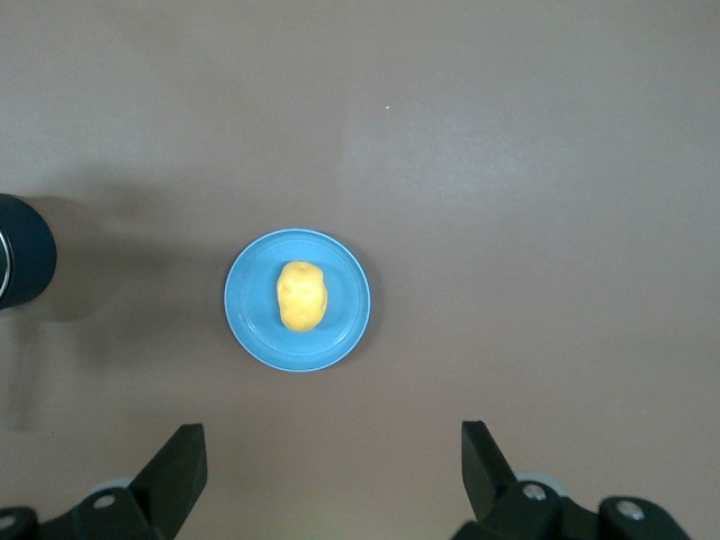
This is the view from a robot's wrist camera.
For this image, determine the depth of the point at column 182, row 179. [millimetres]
It's roughly 588 mm from the lens.
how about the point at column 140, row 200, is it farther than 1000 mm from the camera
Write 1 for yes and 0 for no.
0
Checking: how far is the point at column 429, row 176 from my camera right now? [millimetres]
Around 579 mm.
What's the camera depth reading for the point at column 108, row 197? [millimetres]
Maybe 594 mm.
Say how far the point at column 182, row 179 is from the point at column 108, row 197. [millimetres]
Around 108 mm, point to point.
